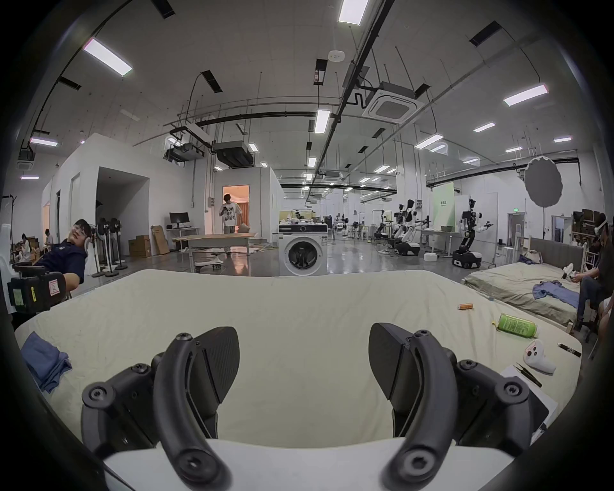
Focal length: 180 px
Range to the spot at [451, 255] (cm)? about 422.5 cm
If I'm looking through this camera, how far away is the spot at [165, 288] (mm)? about 708 mm
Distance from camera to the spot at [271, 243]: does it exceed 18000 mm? no
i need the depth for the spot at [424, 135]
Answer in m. about 6.112 m
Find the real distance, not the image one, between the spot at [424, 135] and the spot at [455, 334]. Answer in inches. about 362.1 in
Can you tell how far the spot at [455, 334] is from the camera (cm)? about 37.7 cm
